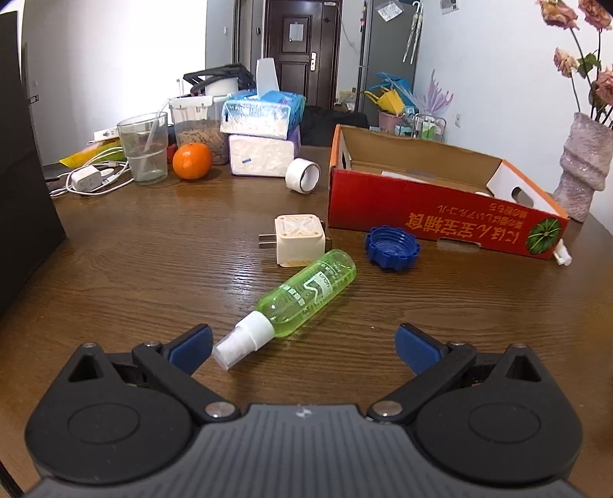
In this picture, how far from the camera is point (314, 110) (cm)? Tell me briefly.
The camera sees point (314, 110) at a depth of 157 centimeters.
Estimate how far from the lens point (355, 383) is. Use cm. Tell me briefly.
In this image, the depth of point (355, 383) is roughly 17 centimeters.
Depth ordering question: point (325, 118) in front of point (477, 275) relative to the camera? Yes or no?
no
Which lies at the greater depth: point (458, 71) or point (316, 436)? Tell me briefly.
Depth comparison of point (458, 71) and point (316, 436): the farther is point (458, 71).
What's the z-distance of point (158, 62) from the camera (cm)? Tell me briefly.
Point (158, 62) has a depth from the camera of 196 centimeters.
Please compute the straight-line distance between point (316, 436) and point (314, 110). Use cm. Tell me briefly.
The direct distance between point (316, 436) and point (314, 110) works out to 177 centimeters.
Tell me the distance between point (355, 383) and point (325, 118). Use cm. Tell me briefly.
The distance from point (355, 383) to point (325, 118) is 166 centimeters.
